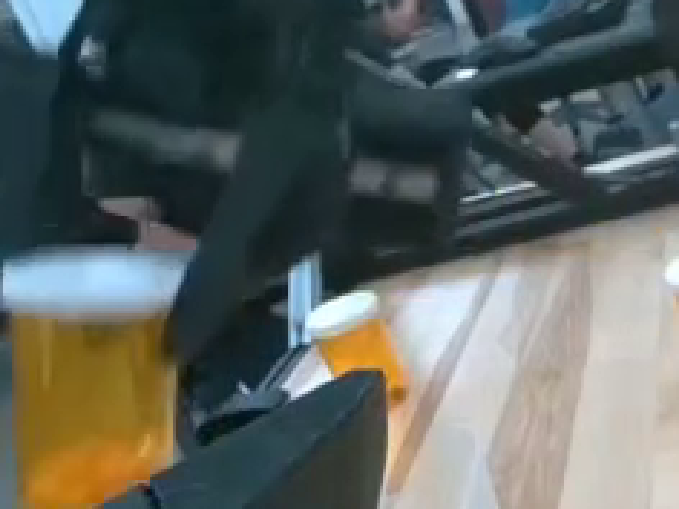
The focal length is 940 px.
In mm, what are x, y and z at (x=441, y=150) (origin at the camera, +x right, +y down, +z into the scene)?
(33, -33, 300)

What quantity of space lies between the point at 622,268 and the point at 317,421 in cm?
58.3

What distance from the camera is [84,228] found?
312 mm

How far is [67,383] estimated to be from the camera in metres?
0.270

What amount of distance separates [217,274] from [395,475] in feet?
0.849

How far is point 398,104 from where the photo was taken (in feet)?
0.971

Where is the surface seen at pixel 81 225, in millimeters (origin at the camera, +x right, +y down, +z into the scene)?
(-76, -9, 312)

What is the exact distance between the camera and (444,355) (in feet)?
2.054

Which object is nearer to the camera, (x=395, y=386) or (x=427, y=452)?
(x=427, y=452)

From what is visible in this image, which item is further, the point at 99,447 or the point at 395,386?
the point at 395,386

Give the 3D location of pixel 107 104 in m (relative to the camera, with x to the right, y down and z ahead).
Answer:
(-0.070, -0.047, 0.318)

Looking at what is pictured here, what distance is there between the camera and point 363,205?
320 millimetres

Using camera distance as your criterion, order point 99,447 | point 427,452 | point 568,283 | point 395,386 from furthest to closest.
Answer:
point 568,283 → point 395,386 → point 427,452 → point 99,447

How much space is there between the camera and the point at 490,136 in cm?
75.9

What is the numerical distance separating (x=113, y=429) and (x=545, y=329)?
1.250 ft

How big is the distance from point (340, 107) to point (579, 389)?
0.274 meters

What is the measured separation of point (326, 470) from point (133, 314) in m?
0.190

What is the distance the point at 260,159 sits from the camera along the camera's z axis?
287 millimetres

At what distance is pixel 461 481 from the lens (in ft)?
1.546

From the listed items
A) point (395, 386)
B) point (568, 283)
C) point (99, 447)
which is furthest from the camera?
point (568, 283)

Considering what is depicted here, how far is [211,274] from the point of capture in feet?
0.905

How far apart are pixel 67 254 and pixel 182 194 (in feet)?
0.137
